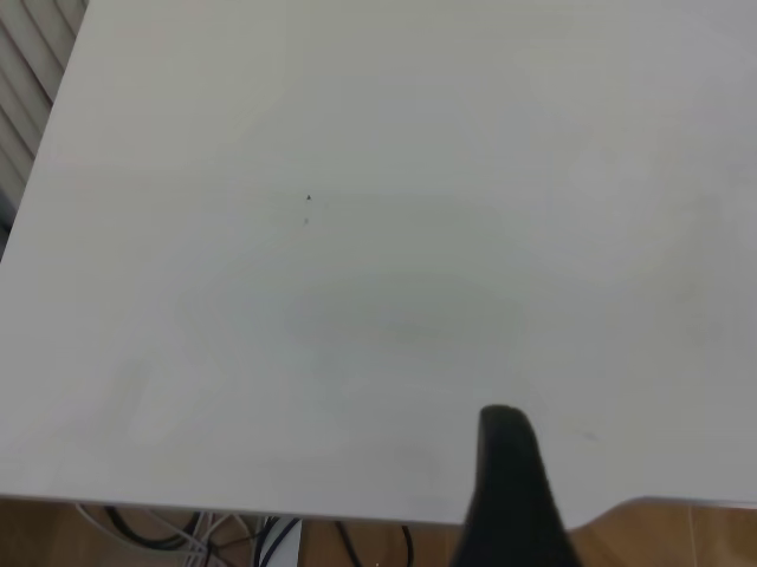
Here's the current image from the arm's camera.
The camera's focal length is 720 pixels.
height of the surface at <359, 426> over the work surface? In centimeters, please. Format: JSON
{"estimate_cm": 0.0}
